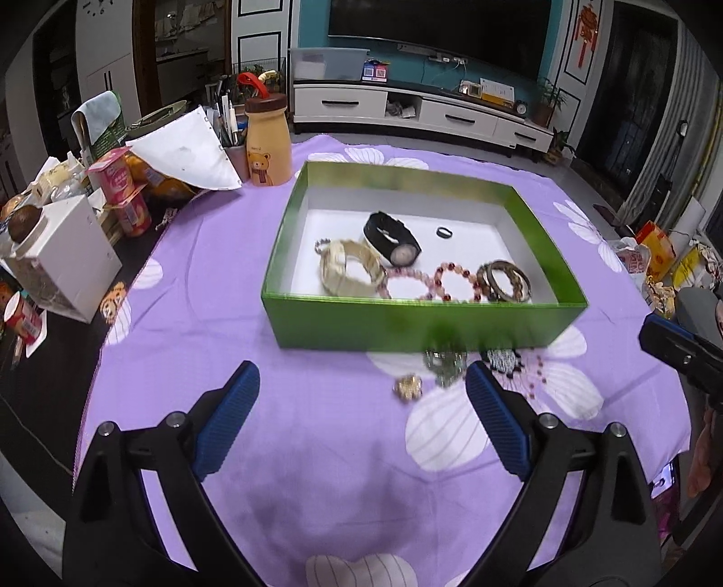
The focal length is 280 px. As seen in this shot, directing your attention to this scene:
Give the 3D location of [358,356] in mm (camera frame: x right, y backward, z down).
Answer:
(-2, -228, 59)

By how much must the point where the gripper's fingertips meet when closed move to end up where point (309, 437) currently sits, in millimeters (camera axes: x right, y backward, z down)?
(-38, -49, 76)

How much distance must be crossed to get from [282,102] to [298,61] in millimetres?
1500

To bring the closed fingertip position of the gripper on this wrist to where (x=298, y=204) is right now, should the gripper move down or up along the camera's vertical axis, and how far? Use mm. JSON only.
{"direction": "up", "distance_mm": 121}

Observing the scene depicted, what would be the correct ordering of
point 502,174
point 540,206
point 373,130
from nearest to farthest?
point 540,206
point 502,174
point 373,130

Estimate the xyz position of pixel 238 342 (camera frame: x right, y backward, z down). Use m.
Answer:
(-0.108, -0.224, 0.049)

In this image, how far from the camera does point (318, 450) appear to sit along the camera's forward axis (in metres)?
0.174

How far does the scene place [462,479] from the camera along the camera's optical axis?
16.3 centimetres

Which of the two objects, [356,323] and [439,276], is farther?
[439,276]

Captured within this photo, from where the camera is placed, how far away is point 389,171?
311 millimetres

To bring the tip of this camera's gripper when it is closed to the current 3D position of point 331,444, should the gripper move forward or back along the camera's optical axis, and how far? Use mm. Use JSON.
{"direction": "forward", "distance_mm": 48}

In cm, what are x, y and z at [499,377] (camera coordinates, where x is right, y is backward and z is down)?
(12.6, -22.3, 8.3)

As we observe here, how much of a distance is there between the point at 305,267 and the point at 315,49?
1703 millimetres

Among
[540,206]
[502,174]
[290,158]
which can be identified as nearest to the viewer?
[290,158]

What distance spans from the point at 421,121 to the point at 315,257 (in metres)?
1.784

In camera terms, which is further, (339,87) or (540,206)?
(339,87)

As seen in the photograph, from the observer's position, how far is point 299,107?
1489 mm

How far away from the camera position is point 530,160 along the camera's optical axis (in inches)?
75.92

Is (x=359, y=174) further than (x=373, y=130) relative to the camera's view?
No

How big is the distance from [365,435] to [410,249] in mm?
184

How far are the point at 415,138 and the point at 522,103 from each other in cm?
102.4

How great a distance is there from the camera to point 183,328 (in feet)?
0.733

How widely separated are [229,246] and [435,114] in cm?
183.0

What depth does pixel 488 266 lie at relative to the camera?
11.80 inches

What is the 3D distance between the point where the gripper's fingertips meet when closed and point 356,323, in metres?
0.064

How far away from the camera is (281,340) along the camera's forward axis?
8.42 inches

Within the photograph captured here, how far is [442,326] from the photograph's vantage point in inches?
7.86
